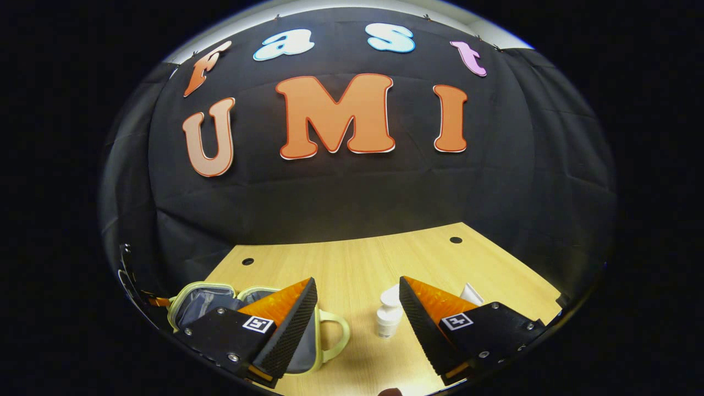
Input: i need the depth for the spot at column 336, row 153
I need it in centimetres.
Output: 53.4 centimetres from the camera.
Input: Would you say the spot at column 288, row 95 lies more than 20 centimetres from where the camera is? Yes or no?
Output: yes
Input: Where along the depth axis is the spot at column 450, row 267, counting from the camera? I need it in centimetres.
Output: Roughly 49.0 centimetres from the viewpoint.
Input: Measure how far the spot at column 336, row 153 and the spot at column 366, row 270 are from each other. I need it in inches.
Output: Close to 17.2 inches.
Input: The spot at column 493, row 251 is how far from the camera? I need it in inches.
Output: It's about 19.5 inches away.
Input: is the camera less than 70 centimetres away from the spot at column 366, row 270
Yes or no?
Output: yes
